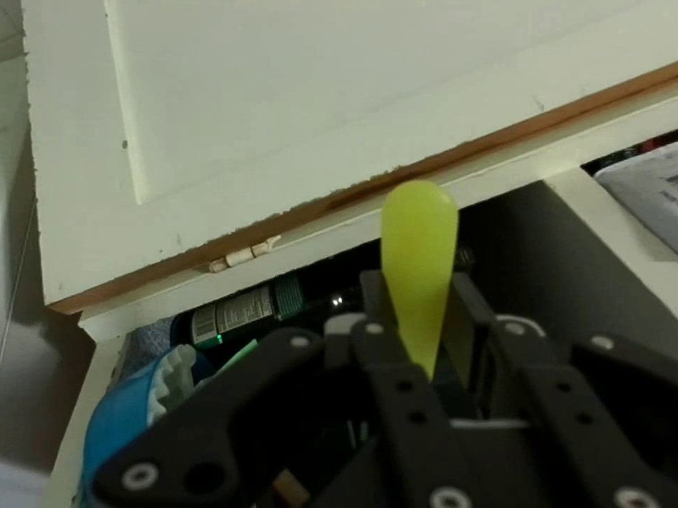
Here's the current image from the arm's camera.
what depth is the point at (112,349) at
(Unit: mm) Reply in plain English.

From the lens, the point at (112,349) is about 340 mm away.

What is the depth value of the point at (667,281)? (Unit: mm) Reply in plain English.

The z-distance from the camera to the point at (667,281) is 227 mm.

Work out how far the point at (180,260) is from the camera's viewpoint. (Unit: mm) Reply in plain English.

Measured from the camera, the point at (180,260) is 309 mm away.

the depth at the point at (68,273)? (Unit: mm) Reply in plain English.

In this image, the depth of the point at (68,273) is roughly 315 mm.

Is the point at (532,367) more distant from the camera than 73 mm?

Yes.

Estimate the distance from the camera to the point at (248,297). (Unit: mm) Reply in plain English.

From where the picture was taken, the point at (248,297) is about 404 mm away.

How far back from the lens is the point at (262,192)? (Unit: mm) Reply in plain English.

From where the picture was taken, the point at (262,192) is about 302 mm away.

